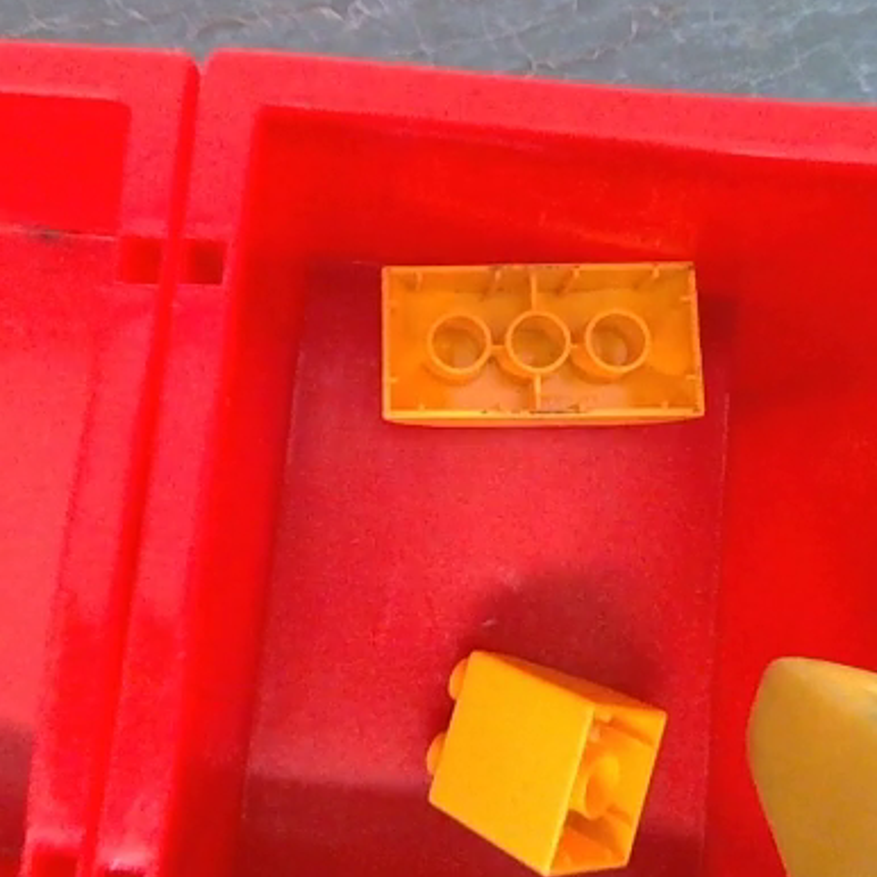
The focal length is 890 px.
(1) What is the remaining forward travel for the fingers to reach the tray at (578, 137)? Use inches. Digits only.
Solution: 3
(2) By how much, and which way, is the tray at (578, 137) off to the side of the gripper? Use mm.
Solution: right by 39
